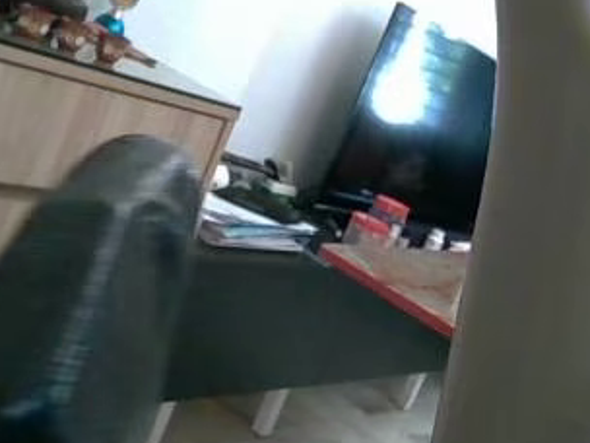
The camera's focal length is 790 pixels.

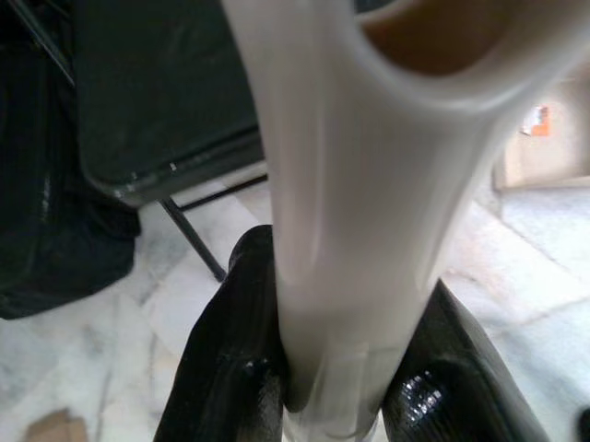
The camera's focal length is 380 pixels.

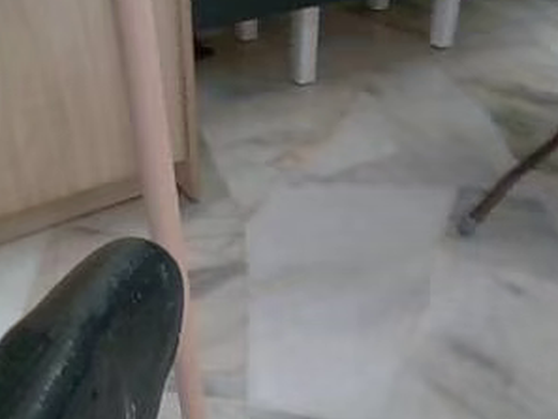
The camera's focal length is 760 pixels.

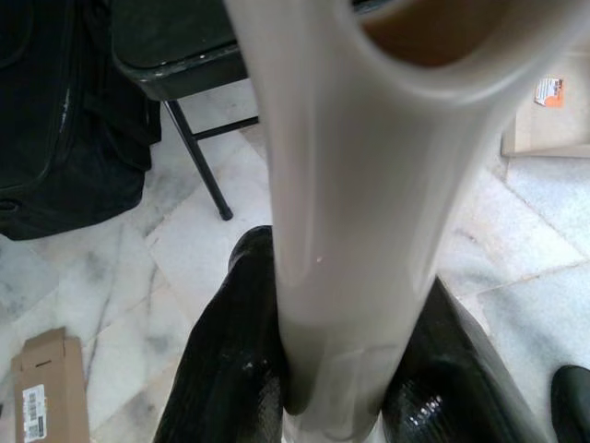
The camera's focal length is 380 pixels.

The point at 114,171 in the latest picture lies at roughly 765 mm from the camera.
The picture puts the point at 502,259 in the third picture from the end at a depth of 674 mm.
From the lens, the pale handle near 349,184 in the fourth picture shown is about 54 mm away.
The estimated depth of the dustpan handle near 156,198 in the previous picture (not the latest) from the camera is 384 mm.
